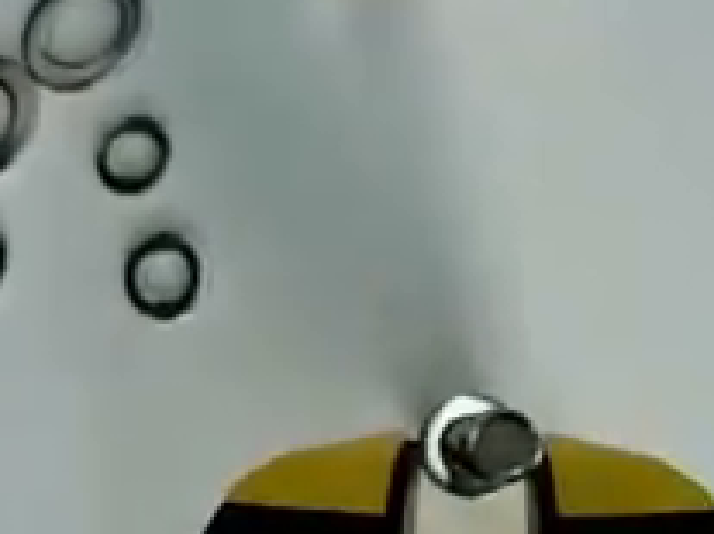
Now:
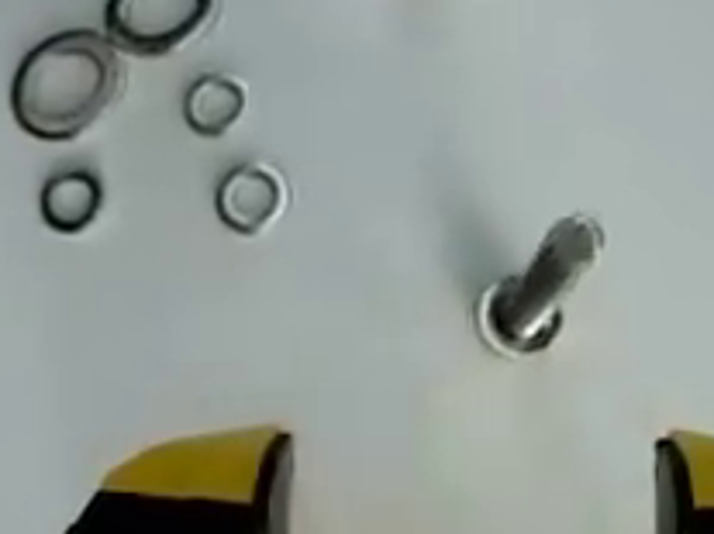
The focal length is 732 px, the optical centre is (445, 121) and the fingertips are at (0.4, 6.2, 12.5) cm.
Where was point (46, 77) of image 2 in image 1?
out of view
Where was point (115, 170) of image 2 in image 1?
[23, 227]
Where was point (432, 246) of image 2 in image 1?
[379, 299]
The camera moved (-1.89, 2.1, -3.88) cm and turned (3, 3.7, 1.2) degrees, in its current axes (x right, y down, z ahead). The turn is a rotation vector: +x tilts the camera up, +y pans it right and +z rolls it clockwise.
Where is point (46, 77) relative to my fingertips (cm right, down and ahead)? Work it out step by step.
Match in image 1: out of view, so can't triangulate
Depth ≈ 18.7 cm
Right of the camera ≈ -11.4 cm
Down from the camera ≈ -1.3 cm
From the fingertips = (right, down, depth) − fingertips = (-11.4, -1.3, 18.7) − (0.4, 6.2, 12.5) = (-11.8, -7.5, 6.2) cm
Would closing now pinch that exact spot? no
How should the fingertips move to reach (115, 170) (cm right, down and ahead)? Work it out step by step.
Match in image 1: (23, 227)
Lens distortion: too large to triangulate
Depth ≈ 17.6 cm
Right of the camera ≈ -8.5 cm
Down from the camera ≈ 1.3 cm
From the fingertips = (right, down, depth) − fingertips = (-8.5, 1.3, 17.6) − (0.4, 6.2, 12.5) = (-8.9, -4.9, 5.1) cm
Would closing now pinch that exact spot? no
